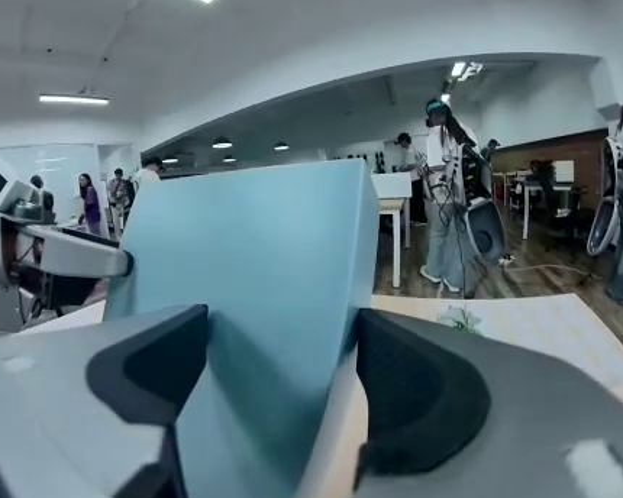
### I want the depth gap: how far behind pixel column 191, row 23 is pixel column 197, row 96?
0.89m

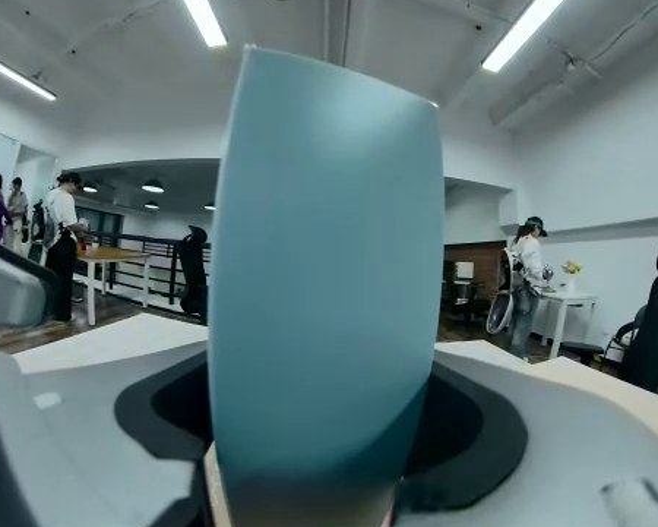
### I want the depth gap: how far behind pixel column 293, row 236 is pixel column 161, row 198?
3.95m

